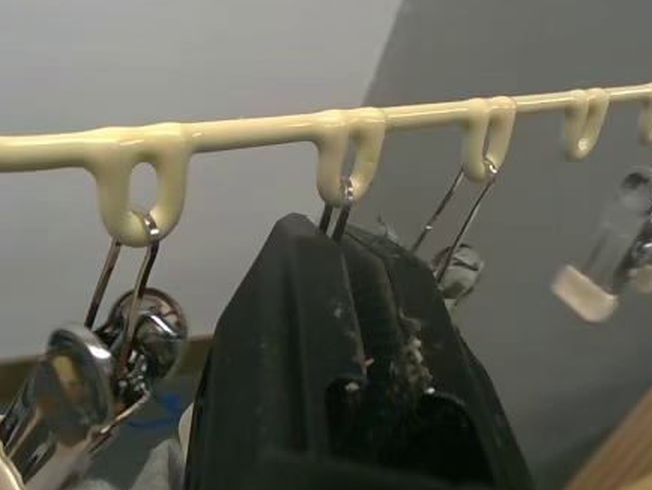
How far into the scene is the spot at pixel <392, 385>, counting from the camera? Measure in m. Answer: 0.068 meters
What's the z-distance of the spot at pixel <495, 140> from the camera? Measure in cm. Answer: 12.6 centimeters
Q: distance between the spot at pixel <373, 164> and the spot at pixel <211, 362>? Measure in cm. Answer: 4.7 centimeters
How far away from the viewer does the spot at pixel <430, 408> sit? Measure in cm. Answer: 6.7 centimeters
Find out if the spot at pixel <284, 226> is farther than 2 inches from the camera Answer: Yep
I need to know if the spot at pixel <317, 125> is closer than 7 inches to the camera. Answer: Yep
